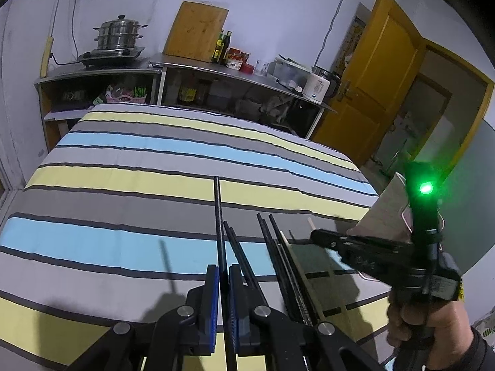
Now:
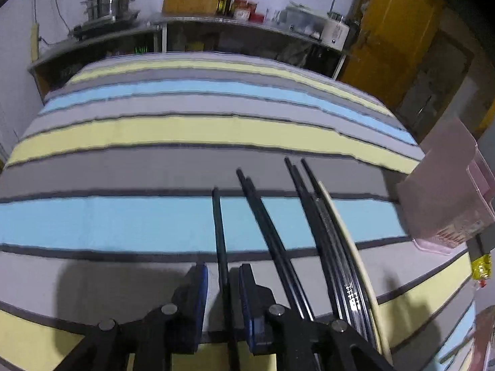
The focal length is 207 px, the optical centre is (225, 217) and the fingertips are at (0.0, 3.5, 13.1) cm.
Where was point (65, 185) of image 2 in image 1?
[94, 216]
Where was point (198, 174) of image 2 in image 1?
[198, 222]
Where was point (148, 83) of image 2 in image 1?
[156, 139]
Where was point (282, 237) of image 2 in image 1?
[253, 268]
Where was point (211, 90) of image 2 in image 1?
[206, 155]
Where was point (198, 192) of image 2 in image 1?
[197, 234]
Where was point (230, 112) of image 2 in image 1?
[219, 176]
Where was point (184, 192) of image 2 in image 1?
[187, 234]
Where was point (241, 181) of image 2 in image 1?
[226, 230]
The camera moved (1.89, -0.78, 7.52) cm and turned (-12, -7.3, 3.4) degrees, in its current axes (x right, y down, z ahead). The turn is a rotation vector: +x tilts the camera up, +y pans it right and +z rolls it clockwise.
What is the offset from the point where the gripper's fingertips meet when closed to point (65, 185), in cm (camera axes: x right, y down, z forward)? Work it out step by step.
Match in image 1: (94, 216)
Lens distortion: too large to triangulate
Depth ≈ 13.9 cm
Right of the camera ≈ -14.0 cm
Down from the camera ≈ -2.8 cm
From the fingertips = (right, down, depth) - fingertips = (-14.0, -2.8, 13.9) - (0.0, 3.5, 13.1) = (-14.0, -6.3, 0.8) cm
If I closed now, would that point be between the fingertips? no
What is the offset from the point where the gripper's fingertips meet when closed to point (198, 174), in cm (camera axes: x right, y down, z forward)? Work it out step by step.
Match in image 1: (198, 222)
Lens distortion: small
With the camera's turn undone = (198, 222) rotated by (12, 7.3, -3.4) degrees = (223, 179)
Shift in x = 223 - 198 = 25 px
Pixels from centre = 223 - 225 = -2 px
Depth = (focal length * move right - pixels from centre * move ahead) / shift = (207 * 1.89 - (-2) * 7.52) / 25 = (391.23 - (-15.04)) / 25 = 406.27 / 25 = 16.3 cm
Right of the camera = (x - centre x) * depth / focal length = (198 - 225) * 16.3 / 207 = -2.1 cm
Down from the camera = (y - centre y) * depth / focal length = (174 - 217) * 16.3 / 207 = -3.4 cm
From the fingertips = (right, down, depth) - fingertips = (-2.1, -3.4, 16.3) - (0.0, 3.5, 13.1) = (-2.1, -6.9, 3.2) cm
If I closed now, would that point be between the fingertips? no
